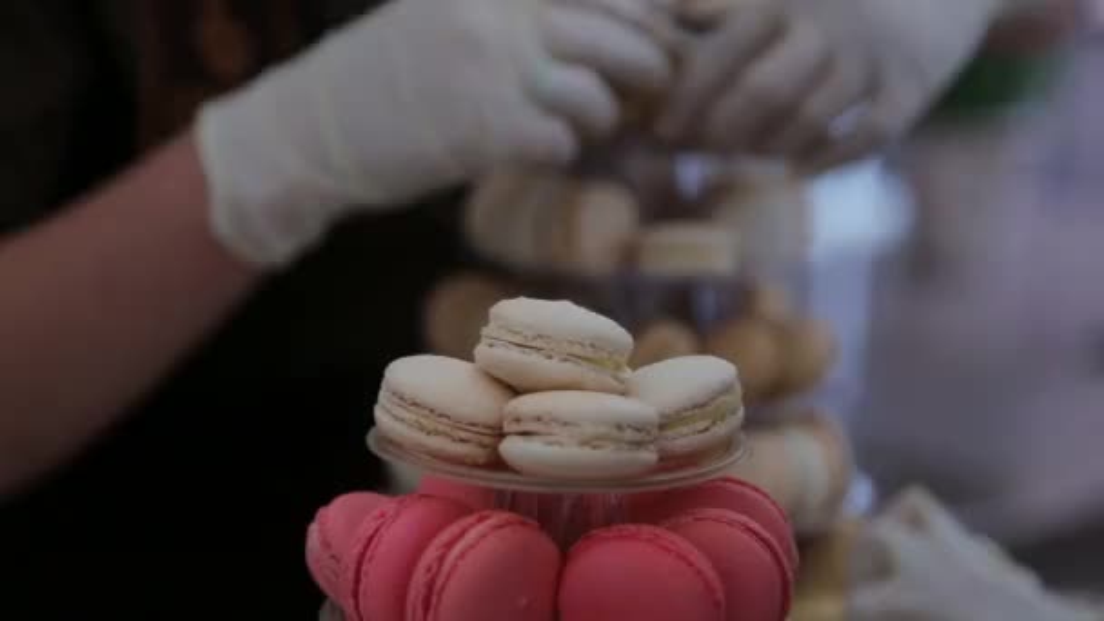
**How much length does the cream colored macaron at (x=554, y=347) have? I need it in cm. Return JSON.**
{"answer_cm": 4.2}

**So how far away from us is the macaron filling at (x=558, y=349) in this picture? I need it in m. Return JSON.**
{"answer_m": 0.585}

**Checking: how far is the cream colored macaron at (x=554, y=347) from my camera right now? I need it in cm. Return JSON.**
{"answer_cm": 58.5}

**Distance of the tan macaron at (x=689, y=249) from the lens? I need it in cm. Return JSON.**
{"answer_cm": 91.3}

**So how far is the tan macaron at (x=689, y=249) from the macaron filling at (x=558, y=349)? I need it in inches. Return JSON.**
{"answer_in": 13.2}

